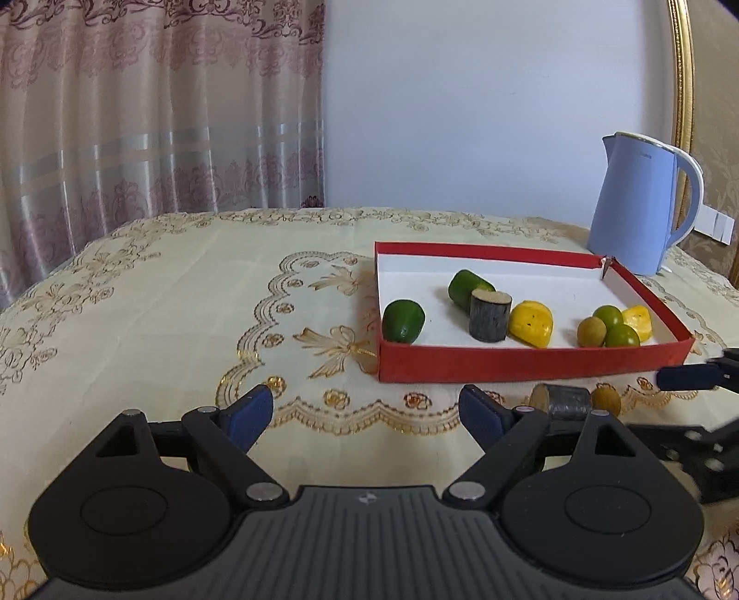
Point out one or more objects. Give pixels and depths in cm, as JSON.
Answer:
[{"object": "pale blue kettle", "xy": [638, 203], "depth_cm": 41.4}, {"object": "cream embroidered cloth", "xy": [185, 323], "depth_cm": 28.7}, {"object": "red tray", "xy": [508, 366], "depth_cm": 22.4}]

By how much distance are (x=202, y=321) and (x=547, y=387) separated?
281 millimetres

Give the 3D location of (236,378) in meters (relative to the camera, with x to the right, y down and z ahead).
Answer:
(-0.093, 0.051, 0.232)

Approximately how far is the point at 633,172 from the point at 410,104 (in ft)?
2.85

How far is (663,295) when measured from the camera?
15.04 inches

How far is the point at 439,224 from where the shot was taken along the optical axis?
0.56 m

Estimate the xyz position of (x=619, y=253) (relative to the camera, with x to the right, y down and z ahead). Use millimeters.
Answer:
(421, -89, 459)

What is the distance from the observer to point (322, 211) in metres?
0.62

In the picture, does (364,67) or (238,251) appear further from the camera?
(364,67)

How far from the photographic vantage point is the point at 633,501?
4.3 centimetres

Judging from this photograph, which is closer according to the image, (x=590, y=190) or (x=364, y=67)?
(x=590, y=190)

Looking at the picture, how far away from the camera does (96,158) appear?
572 mm

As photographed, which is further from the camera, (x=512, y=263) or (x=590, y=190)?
(x=590, y=190)

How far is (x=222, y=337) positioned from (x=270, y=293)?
3.26 inches

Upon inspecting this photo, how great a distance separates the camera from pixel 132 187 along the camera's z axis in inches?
26.05

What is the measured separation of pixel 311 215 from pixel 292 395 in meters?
0.42

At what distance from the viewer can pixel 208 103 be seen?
0.75m

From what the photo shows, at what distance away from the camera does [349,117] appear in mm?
1167
